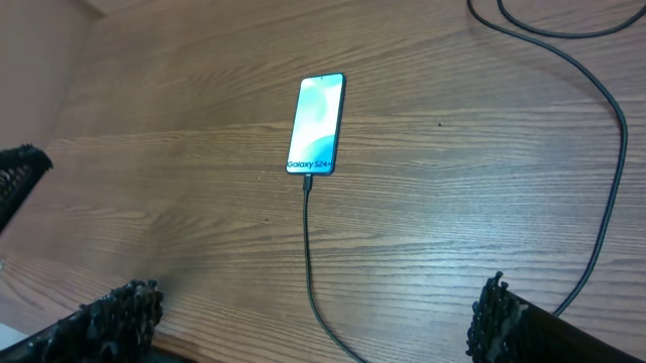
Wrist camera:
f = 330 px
Of the pair point <202, 57> and point <483, 61>, the one farther out is point <202, 57>.
In this photo, of point <261, 320> and point <567, 343>, the one closer to the camera is point <567, 343>.
The z-distance from the camera to point <595, 86> is 34.8 centimetres.
The segment joining point <595, 86> and point <261, 320> has a length of 48.2 centimetres.
Measured from the camera, point <331, 146> is 46.0 centimetres away.
The scene depth at point <375, 74> is 47.2 centimetres.
